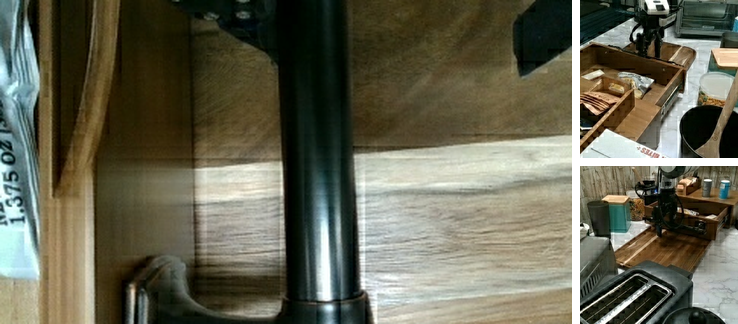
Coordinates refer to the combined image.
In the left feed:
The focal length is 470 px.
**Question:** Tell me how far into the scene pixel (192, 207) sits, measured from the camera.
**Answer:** 19.7 cm

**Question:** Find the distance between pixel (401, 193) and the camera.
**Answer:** 19.9 cm

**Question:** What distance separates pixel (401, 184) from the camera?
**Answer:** 19.9 cm

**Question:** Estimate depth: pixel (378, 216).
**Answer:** 19.8 cm

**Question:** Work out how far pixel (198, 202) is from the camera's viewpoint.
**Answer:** 20.1 cm

